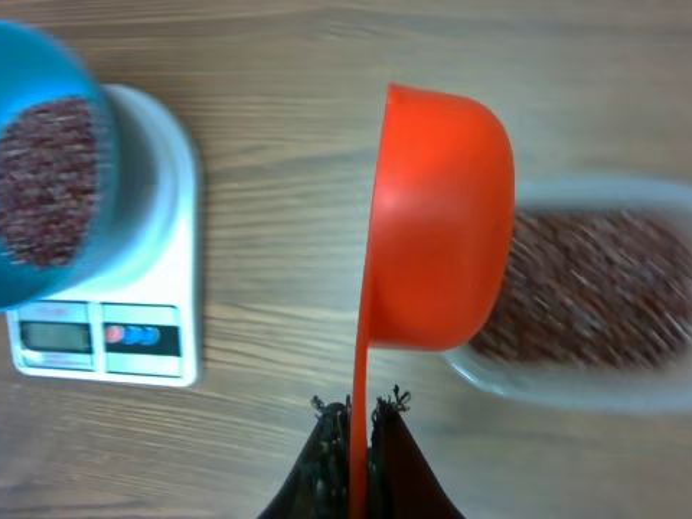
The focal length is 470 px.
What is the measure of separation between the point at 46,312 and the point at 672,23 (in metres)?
0.486

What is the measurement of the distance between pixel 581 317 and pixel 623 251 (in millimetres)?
47

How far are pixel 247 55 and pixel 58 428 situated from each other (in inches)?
13.18

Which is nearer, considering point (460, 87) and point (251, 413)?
point (460, 87)

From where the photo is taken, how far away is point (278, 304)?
13.75 inches

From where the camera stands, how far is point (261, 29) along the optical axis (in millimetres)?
347

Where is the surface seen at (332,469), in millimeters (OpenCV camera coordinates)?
(-2, 29, 66)

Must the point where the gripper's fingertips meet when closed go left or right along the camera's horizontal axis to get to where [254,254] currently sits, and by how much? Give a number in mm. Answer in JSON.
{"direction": "left", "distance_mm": 73}

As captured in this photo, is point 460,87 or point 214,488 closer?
point 460,87

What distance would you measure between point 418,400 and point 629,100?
246 millimetres

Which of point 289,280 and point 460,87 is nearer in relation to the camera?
point 460,87

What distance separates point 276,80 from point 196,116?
0.068 metres

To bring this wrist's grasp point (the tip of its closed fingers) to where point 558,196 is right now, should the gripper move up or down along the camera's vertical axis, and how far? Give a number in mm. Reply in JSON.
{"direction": "up", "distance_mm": 74}

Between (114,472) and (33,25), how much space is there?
367 mm

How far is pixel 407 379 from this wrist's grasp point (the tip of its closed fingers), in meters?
0.244

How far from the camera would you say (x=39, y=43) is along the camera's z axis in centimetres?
27.6

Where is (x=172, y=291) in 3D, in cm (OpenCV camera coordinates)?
(-12.4, 2.3, 34.3)

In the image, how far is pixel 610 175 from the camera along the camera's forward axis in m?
0.298

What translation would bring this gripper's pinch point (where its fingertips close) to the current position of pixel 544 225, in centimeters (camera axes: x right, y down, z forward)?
(11.8, -5.5, 18.8)

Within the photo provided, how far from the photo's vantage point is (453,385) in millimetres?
323

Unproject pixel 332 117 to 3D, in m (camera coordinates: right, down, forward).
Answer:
(-0.009, -0.102, 0.337)

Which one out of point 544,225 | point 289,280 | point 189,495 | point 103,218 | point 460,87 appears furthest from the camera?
point 189,495

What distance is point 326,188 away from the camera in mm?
339

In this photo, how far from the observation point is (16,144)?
0.331m

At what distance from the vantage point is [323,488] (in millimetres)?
61

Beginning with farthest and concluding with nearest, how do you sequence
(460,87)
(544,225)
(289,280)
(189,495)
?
(189,495) > (289,280) > (460,87) > (544,225)

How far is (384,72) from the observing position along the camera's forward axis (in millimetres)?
328
